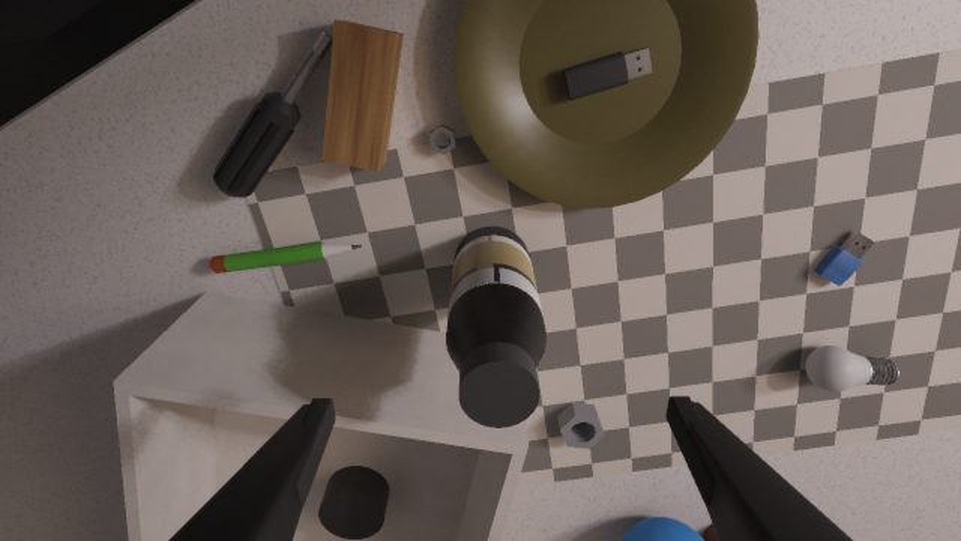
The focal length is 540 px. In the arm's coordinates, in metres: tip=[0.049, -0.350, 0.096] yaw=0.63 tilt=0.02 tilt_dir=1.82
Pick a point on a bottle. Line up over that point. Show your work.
Bottle: at (496, 328)
Going straight down, the gripper lands at: (489, 202)
Error right in the image ≈ 0.002 m
Error up in the image ≈ -0.020 m
Image right, in the arm's axes = (cos(yaw), sin(yaw)) = (cos(0.63), sin(0.63)) = (0.808, 0.589)
Image up, in the arm's axes = (-sin(yaw), cos(yaw)) = (-0.589, 0.808)
Move = error right × image right + error up × image up = 0.002 × (0.808, 0.589) + (-0.020) × (-0.589, 0.808) = (0.013, -0.015) m
Target = tip + move = (0.049, -0.350) + (0.013, -0.015) = (0.062, -0.365) m
Distance to move = √(0.013² + (-0.015)²) = 0.01985 m
Lined up before the move (within 0.02 m)? 0.01985 < 0.02, so yes
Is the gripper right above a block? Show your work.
Block: at (361, 95)
Going straight down, the gripper lands at: (489, 202)
Error right in the image ≈ -0.059 m
Error up in the image ≈ 0.060 m
Image right, in the arm's axes = (cos(yaw), sin(yaw)) = (cos(0.63), sin(0.63)) = (0.808, 0.589)
Image up, in the arm's axes = (-sin(yaw), cos(yaw)) = (-0.589, 0.808)
Move = error right × image right + error up × image up = -0.059 × (0.808, 0.589) + 0.060 × (-0.589, 0.808) = (-0.083, 0.014) m
Target = tip + move = (0.049, -0.350) + (-0.083, 0.014) = (-0.034, -0.336) m
Distance to move = √((-0.083)² + 0.014²) = 0.084 m
Lined up (within 0.02 m)? 0.084 ≥ 0.02, so no
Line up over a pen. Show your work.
Pen: at (278, 256)
Going straight down, the gripper lands at: (489, 202)
Error right in the image ≈ -0.117 m
Error up in the image ≈ -0.026 m
Image right, in the arm's axes = (cos(yaw), sin(yaw)) = (cos(0.63), sin(0.63)) = (0.808, 0.589)
Image up, in the arm's axes = (-sin(yaw), cos(yaw)) = (-0.589, 0.808)
Move = error right × image right + error up × image up = -0.117 × (0.808, 0.589) + (-0.026) × (-0.589, 0.808) = (-0.079, -0.090) m
Target = tip + move = (0.049, -0.350) + (-0.079, -0.090) = (-0.030, -0.440) m
Distance to move = √((-0.079)² + (-0.090)²) = 0.120 m
Lined up before the move (within 0.02 m)? 0.120 ≥ 0.02, so no
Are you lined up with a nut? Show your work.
Nut: at (442, 148)
Going straight down, the gripper lands at: (489, 202)
Error right in the image ≈ -0.023 m
Error up in the image ≈ 0.031 m
Image right, in the arm's axes = (cos(yaw), sin(yaw)) = (cos(0.63), sin(0.63)) = (0.808, 0.589)
Image up, in the arm's axes = (-sin(yaw), cos(yaw)) = (-0.589, 0.808)
Move = error right × image right + error up × image up = -0.023 × (0.808, 0.589) + 0.031 × (-0.589, 0.808) = (-0.037, 0.012) m
Target = tip + move = (0.049, -0.350) + (-0.037, 0.012) = (0.012, -0.338) m
Distance to move = √((-0.037)² + 0.012²) = 0.039 m
Lined up (within 0.02 m)? 0.039 ≥ 0.02, so no
